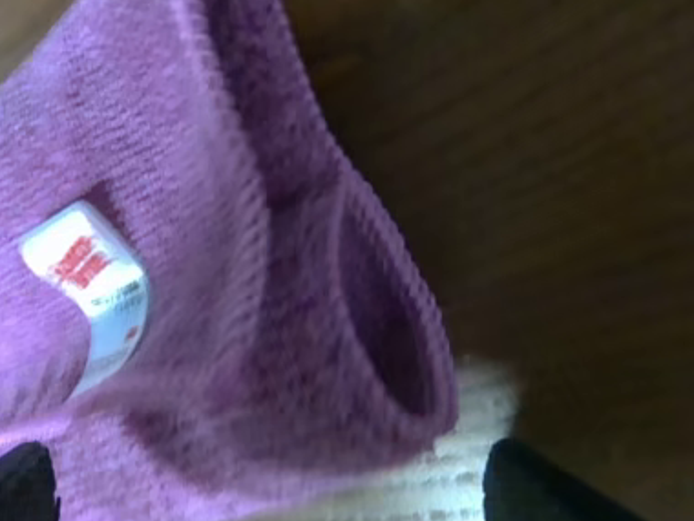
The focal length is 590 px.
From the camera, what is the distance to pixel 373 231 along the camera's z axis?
9.1 cm

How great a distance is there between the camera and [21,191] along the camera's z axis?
0.108 meters

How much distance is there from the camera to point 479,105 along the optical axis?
0.100 meters

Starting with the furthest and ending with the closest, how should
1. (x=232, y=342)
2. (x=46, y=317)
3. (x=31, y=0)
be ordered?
(x=31, y=0), (x=46, y=317), (x=232, y=342)

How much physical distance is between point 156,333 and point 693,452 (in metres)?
0.084

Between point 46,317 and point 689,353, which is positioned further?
point 46,317

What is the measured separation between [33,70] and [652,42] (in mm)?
101

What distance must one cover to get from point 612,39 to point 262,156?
5.3 cm

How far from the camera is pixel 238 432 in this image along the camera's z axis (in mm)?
87

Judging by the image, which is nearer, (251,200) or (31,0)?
(251,200)

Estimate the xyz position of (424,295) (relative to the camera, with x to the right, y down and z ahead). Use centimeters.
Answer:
(1.2, 0.5, 9.5)

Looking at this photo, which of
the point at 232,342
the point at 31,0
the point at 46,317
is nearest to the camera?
the point at 232,342

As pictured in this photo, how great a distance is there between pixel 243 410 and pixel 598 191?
0.203 feet

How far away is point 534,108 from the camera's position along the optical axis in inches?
3.81

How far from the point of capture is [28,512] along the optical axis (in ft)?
0.258

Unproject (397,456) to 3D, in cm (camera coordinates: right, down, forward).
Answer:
(0.7, 2.8, 8.5)

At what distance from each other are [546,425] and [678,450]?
0.058 ft

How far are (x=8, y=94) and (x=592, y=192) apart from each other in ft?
0.344

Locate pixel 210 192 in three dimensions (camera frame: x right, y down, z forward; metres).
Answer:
(-0.021, -0.010, 0.090)

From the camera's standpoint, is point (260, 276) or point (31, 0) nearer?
point (260, 276)

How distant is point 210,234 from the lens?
90mm

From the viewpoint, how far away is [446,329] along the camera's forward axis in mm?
106

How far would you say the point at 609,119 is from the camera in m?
0.093
